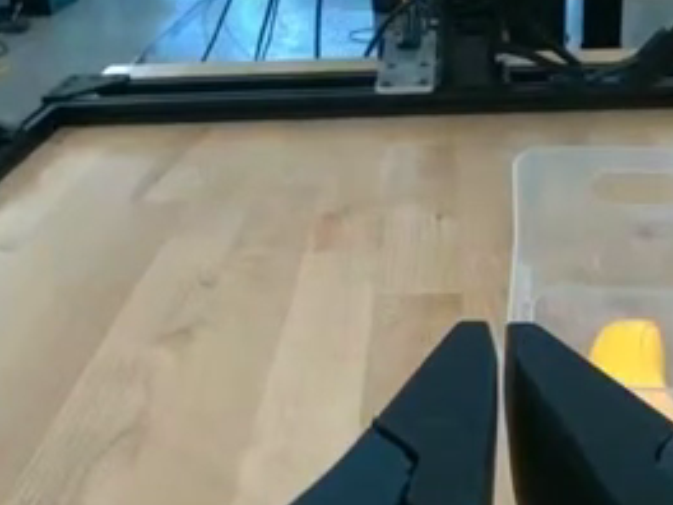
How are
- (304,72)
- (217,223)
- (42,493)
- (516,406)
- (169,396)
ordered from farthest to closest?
(304,72)
(217,223)
(169,396)
(42,493)
(516,406)

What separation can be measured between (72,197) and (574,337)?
0.374 m

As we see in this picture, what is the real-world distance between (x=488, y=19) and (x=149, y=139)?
0.296m

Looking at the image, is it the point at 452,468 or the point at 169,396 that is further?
the point at 169,396

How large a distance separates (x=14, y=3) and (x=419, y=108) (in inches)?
174.47

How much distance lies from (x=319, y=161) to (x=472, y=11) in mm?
184

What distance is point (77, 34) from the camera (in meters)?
4.113

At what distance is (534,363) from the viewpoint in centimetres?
9.1

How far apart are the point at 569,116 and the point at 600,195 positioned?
259 millimetres

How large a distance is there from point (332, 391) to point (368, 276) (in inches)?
4.01

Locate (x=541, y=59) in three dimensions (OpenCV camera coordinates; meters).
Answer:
(0.179, -0.167, 0.698)

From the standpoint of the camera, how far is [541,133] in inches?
24.90

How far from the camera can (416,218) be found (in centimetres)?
53.0

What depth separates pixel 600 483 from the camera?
0.066m

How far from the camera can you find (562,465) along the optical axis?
77mm

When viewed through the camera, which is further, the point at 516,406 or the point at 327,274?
the point at 327,274

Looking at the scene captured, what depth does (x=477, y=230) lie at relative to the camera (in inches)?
20.02

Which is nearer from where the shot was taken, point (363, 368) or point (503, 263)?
point (363, 368)

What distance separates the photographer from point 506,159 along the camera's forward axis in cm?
59.8

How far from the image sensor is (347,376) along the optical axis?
0.396 m

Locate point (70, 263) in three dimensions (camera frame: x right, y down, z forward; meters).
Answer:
(-0.158, 0.006, 0.518)

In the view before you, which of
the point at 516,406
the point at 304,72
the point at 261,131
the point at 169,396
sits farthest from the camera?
the point at 304,72

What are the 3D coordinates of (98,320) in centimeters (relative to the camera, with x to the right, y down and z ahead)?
(-12.6, 3.6, 46.0)
